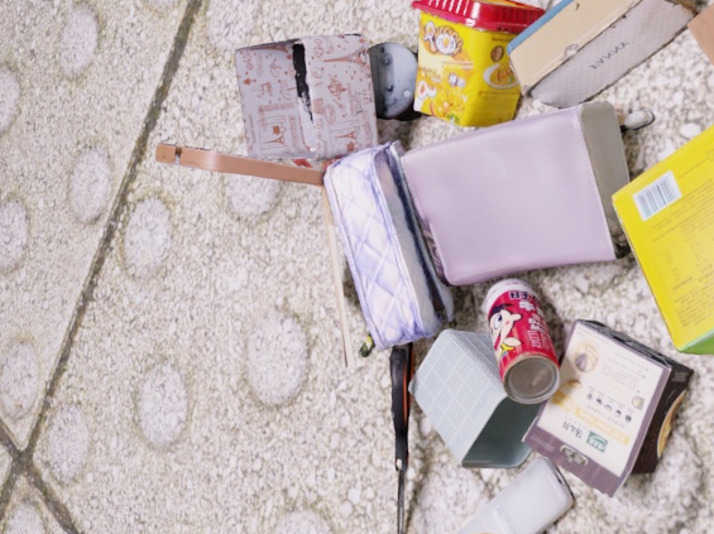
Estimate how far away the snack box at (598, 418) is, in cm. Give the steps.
Edges: (643, 344), (584, 483)
Actual size ≈ 13.5 cm
Apparent size = √((643 - 584)² + (483 - 344)²) = 151 px
Focal length ≈ 1160 px
Depth = focal length × actual size / apparent size = 1160 × 13.5 / 151 = 103.7 cm
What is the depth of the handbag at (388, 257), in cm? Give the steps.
Edges: (358, 150), (418, 340)
Actual size ≈ 19.6 cm
Apparent size = √((418 - 358)² + (340 - 150)²) = 199 px
Depth = focal length × actual size / apparent size = 1160 × 19.6 / 199 = 114.3 cm
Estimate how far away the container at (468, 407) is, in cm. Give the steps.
Edges: (433, 342), (523, 462)
Actual size ≈ 14.5 cm
Apparent size = √((523 - 433)² + (462 - 342)²) = 150 px
Depth = focal length × actual size / apparent size = 1160 × 14.5 / 150 = 112.1 cm
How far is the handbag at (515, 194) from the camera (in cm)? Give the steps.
Edges: (420, 222), (630, 175)
Actual size ≈ 20.1 cm
Apparent size = √((630 - 420)² + (222 - 175)²) = 215 px
Depth = focal length × actual size / apparent size = 1160 × 20.1 / 215 = 108.4 cm
